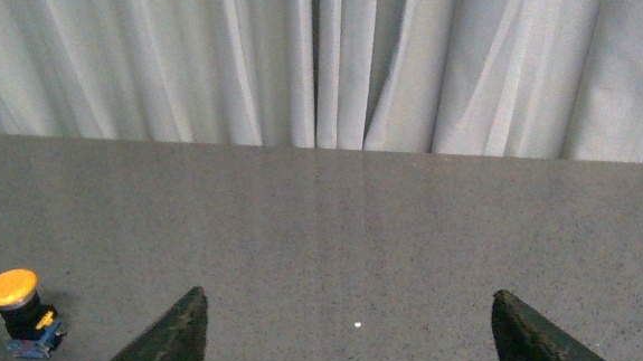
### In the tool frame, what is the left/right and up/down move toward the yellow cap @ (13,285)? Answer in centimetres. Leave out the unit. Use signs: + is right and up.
[-24.0, -15.7]

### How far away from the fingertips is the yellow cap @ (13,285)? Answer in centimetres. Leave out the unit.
34.2

